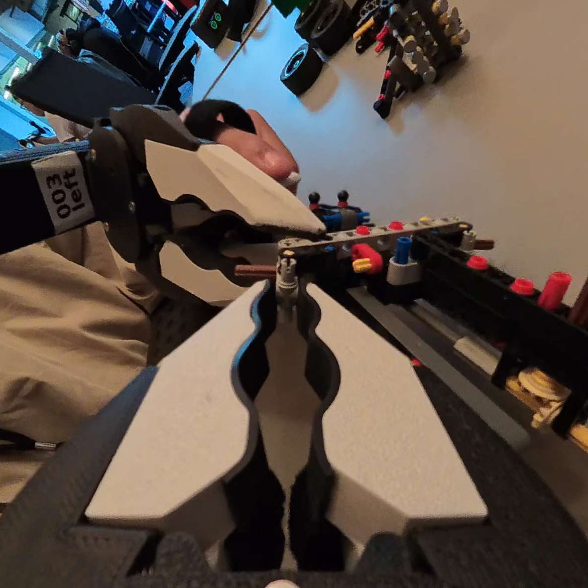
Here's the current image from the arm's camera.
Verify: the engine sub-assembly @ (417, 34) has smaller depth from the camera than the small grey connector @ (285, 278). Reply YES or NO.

NO

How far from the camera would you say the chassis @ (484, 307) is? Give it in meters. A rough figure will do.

I'd say 0.12 m.

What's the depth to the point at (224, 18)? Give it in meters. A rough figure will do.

0.87 m.

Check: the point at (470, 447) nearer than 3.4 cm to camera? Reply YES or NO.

NO

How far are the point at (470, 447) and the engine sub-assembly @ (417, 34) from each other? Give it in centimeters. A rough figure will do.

Looks like 28 cm.

